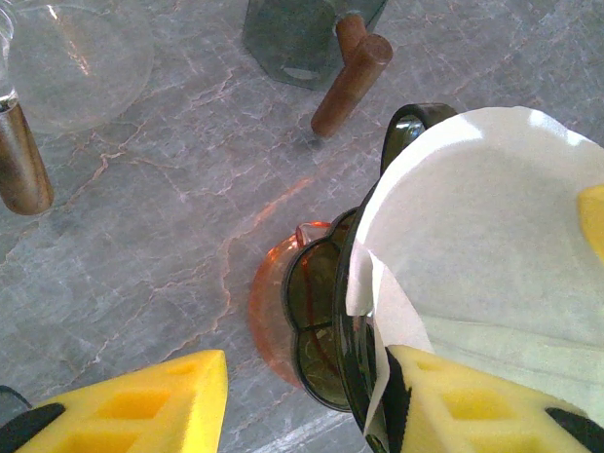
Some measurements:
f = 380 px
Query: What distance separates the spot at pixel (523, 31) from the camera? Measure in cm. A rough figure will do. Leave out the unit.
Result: 37
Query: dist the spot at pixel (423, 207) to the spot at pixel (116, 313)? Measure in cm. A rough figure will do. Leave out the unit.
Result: 19
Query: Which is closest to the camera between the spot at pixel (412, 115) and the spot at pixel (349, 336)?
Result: spot at pixel (349, 336)
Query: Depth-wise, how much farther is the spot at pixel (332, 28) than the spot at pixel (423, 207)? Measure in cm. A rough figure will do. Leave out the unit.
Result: 11
